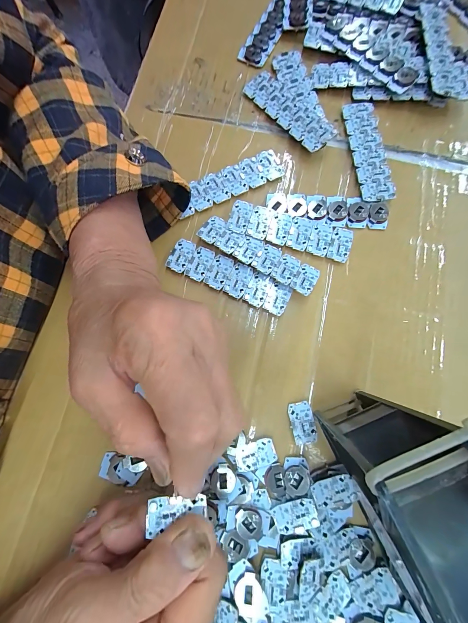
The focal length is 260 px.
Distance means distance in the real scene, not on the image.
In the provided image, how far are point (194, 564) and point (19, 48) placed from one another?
1.057ft

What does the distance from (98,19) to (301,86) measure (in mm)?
627

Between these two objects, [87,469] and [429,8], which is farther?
[429,8]

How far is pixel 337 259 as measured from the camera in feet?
0.736

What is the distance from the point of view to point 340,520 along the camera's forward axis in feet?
0.596

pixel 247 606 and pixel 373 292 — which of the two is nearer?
pixel 247 606

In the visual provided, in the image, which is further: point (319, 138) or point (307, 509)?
point (319, 138)

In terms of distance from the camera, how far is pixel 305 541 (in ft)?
0.583

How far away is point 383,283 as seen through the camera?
22.3 cm

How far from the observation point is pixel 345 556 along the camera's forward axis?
177 millimetres

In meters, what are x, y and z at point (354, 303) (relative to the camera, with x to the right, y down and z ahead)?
(0.102, -0.006, 0.220)

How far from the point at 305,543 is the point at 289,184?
287mm

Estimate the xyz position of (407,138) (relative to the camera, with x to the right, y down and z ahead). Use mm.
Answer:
(169, -169, 254)

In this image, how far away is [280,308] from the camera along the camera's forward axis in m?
0.214

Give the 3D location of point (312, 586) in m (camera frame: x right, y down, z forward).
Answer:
(0.051, 0.180, 0.170)

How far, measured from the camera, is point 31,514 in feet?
0.632

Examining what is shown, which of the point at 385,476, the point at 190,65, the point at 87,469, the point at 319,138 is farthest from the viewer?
the point at 190,65

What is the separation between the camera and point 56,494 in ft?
0.637

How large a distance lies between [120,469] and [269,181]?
0.268 m

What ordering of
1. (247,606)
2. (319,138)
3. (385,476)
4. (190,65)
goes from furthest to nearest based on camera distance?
(190,65) → (319,138) → (247,606) → (385,476)

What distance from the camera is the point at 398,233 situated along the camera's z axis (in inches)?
9.10

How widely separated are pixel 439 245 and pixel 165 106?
29.5 centimetres
